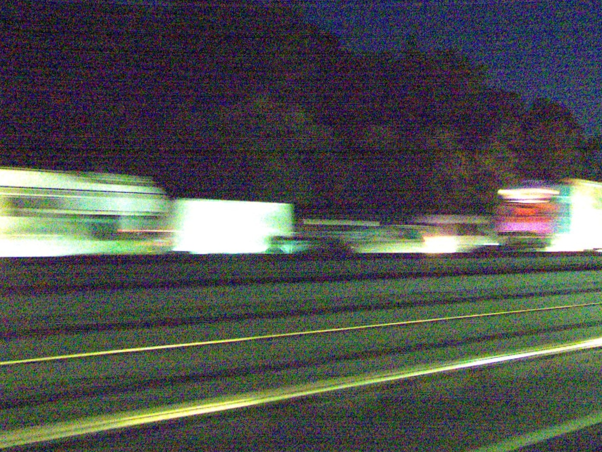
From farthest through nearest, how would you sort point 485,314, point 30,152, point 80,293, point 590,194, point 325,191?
point 325,191, point 30,152, point 590,194, point 485,314, point 80,293

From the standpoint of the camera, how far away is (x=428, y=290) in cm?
382

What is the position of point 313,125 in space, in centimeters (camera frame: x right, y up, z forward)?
(178, 1354, 7295)

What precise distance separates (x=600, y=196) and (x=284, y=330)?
27.2 m

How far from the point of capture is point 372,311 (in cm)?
353

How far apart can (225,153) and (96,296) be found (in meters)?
55.6

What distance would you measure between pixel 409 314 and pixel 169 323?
5.69ft

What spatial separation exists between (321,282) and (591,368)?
3429mm

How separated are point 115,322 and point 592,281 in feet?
15.0

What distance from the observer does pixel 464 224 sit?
27.2 m

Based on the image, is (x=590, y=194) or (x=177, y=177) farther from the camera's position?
(x=177, y=177)

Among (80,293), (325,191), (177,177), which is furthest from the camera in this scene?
(325,191)

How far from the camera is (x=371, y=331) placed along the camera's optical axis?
11.6 ft

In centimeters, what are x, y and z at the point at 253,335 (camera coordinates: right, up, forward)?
(-29, -63, 309)

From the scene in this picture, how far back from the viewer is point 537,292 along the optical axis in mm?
4554

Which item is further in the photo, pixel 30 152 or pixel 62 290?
pixel 30 152

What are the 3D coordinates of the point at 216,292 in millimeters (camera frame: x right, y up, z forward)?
(-476, -359, 2916)

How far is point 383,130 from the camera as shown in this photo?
73064mm

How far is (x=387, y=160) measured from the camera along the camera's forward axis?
2821 inches

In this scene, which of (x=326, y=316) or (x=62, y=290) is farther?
(x=326, y=316)

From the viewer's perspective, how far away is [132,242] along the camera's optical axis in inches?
434

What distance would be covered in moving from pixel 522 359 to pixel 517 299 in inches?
50.1

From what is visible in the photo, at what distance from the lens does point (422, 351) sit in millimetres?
3817
